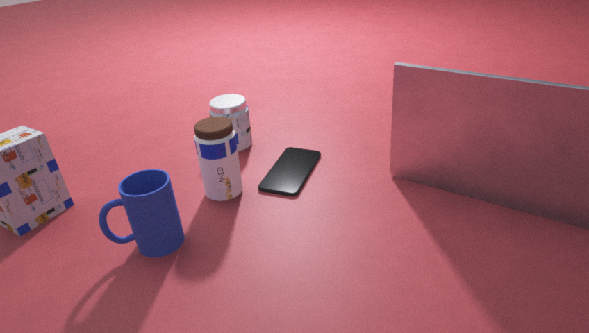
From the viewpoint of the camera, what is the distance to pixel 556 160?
0.553 m

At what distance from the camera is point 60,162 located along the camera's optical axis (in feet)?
2.728

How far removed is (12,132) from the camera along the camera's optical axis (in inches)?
24.92

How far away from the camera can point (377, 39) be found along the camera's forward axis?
1539 millimetres

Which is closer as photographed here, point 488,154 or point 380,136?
point 488,154

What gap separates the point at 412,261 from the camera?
0.548 m

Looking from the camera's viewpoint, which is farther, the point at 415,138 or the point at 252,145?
the point at 252,145

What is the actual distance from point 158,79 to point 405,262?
1.002 m

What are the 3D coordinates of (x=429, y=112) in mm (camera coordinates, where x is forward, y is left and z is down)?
(614, -207, -84)

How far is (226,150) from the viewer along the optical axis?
0.638m

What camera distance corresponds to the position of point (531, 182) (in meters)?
0.591

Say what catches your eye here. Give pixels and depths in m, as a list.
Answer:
- jar (218, 158): 0.638 m
- phone (289, 172): 0.742 m
- mug (147, 213): 0.538 m
- laptop (494, 139): 0.583 m

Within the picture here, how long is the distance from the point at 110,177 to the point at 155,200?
29.4cm

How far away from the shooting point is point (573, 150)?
533 millimetres

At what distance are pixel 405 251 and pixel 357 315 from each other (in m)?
0.133

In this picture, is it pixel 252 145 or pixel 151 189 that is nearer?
pixel 151 189

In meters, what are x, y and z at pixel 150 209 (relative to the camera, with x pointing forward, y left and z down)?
(0.536, 0.193, 0.058)

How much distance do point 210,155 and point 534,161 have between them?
0.478 metres
